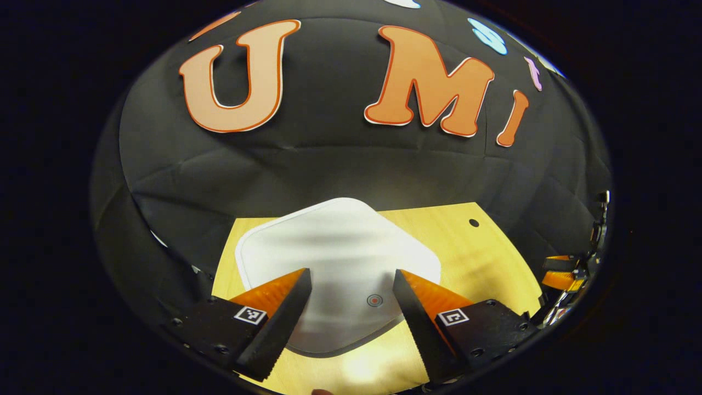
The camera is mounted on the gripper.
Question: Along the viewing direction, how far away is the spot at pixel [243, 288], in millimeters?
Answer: Approximately 407 mm

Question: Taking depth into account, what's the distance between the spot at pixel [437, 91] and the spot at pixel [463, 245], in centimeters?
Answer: Approximately 64 cm

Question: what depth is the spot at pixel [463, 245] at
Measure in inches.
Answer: Approximately 24 in

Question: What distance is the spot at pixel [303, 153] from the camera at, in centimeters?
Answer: Approximately 41 cm

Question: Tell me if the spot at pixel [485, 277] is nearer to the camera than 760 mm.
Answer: Yes

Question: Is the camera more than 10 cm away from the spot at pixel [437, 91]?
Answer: Yes

